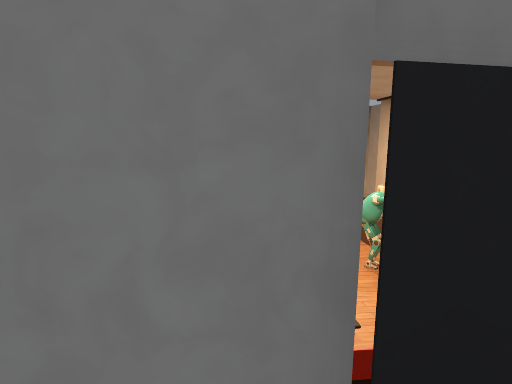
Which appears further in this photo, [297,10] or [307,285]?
[307,285]

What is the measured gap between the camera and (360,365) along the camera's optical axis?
263.0 centimetres

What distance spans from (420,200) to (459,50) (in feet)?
2.16

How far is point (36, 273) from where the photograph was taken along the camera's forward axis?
4.540ft

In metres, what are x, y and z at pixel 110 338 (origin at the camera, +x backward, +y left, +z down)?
(-1.459, 0.595, 0.599)

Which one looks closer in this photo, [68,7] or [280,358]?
[68,7]

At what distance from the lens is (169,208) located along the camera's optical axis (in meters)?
1.42

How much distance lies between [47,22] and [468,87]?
61.82 inches

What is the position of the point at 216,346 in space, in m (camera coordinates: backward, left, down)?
(-1.526, 0.169, 0.661)

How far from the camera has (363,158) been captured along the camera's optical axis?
1.50 meters

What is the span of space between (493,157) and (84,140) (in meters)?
1.59

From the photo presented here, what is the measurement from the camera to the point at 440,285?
147.2cm

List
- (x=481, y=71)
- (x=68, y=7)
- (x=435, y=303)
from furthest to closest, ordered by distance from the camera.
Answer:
(x=435, y=303) > (x=481, y=71) > (x=68, y=7)

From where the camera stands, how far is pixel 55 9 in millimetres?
1265

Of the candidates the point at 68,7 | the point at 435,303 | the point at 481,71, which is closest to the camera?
the point at 68,7

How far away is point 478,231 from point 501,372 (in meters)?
0.67

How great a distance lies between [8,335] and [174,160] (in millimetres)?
948

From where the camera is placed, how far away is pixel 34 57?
127.8 centimetres

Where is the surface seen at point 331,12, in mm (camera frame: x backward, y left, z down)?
(-1396, -295, -702)

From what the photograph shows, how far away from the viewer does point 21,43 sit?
1266 mm

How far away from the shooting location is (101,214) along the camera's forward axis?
1386mm

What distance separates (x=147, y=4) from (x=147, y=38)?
0.388 ft

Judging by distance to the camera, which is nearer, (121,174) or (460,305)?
(121,174)
